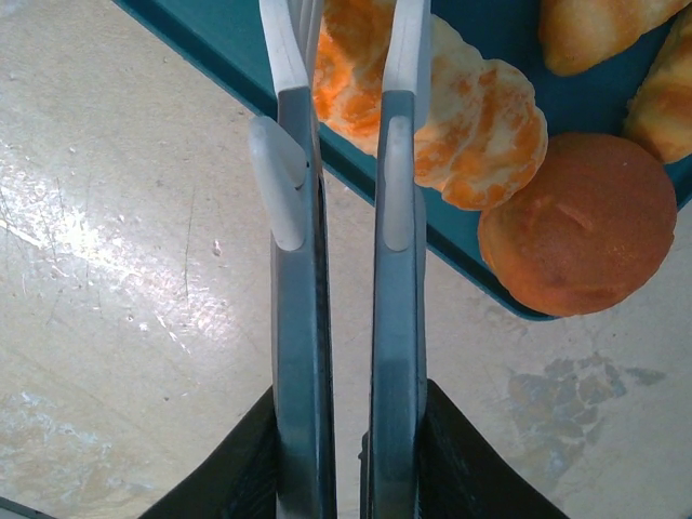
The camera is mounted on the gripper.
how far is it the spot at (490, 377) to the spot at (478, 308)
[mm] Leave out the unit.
53
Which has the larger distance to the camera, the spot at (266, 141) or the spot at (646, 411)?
spot at (646, 411)
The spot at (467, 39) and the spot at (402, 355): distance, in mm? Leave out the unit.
176
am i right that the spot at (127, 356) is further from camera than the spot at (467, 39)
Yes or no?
Yes
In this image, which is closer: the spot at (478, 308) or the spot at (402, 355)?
spot at (402, 355)
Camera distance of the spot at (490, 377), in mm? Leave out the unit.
273
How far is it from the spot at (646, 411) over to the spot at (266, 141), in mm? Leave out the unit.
351
